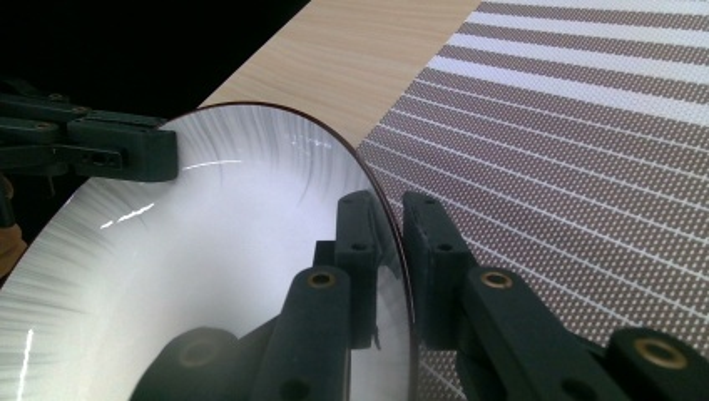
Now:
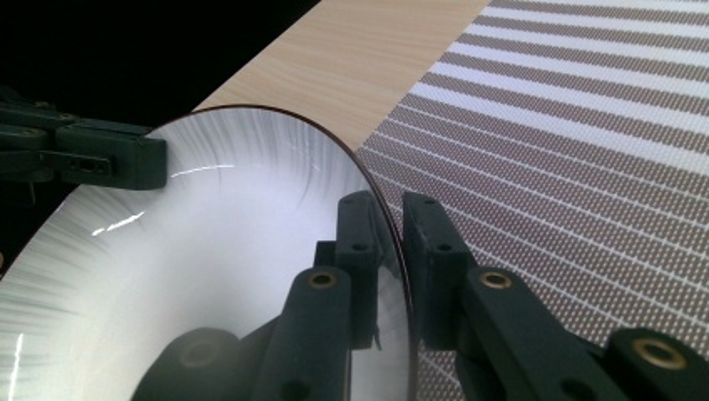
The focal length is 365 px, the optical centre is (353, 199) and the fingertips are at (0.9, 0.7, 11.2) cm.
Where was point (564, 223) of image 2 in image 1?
[566, 213]
